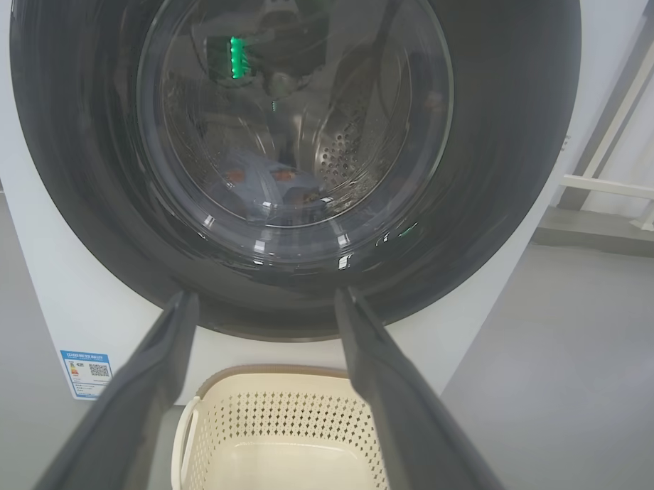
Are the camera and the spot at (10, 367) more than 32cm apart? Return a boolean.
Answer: True
